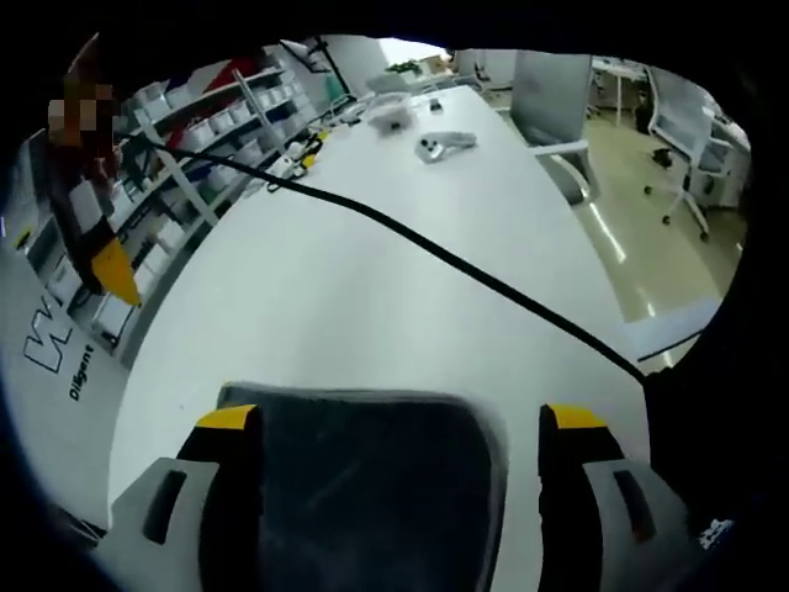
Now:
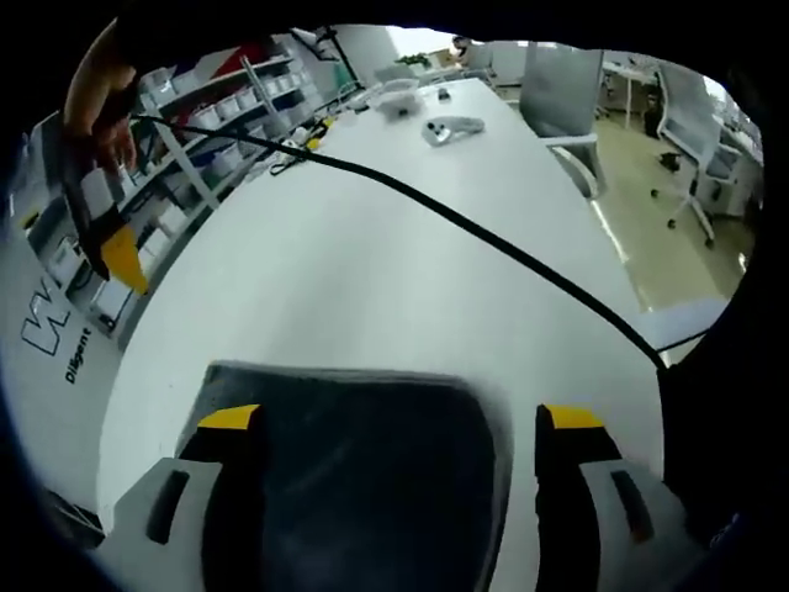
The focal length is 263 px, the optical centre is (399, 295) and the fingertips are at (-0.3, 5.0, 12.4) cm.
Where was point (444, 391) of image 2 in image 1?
[443, 408]
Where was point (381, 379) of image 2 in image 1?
[386, 399]
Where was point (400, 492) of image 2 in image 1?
[407, 500]
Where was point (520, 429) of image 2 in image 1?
[514, 440]
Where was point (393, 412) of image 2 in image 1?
[398, 428]
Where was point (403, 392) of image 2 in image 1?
[405, 410]
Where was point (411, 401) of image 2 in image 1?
[413, 418]
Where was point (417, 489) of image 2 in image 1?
[422, 496]
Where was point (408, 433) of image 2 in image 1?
[412, 447]
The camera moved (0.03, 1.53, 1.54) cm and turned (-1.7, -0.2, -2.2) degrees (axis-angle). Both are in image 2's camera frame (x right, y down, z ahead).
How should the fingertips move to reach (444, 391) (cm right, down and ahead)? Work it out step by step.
Match in image 1: (443, 408)
Lens distortion: too large to triangulate
Depth ≈ 16.5 cm
Right of the camera ≈ 3.0 cm
Down from the camera ≈ 6.4 cm
From the fingertips = (right, down, depth) - fingertips = (3.0, 6.4, 16.5) - (-0.3, 5.0, 12.4) = (3.3, 1.4, 4.1) cm
Between the fingers? no
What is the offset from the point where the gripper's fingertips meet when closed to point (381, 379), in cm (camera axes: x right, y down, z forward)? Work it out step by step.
Match in image 1: (386, 399)
Lens distortion: too large to triangulate
Depth ≈ 18.7 cm
Right of the camera ≈ -1.3 cm
Down from the camera ≈ 6.2 cm
From the fingertips = (right, down, depth) - fingertips = (-1.3, 6.2, 18.7) - (-0.3, 5.0, 12.4) = (-1.0, 1.2, 6.3) cm
Between the fingers? no
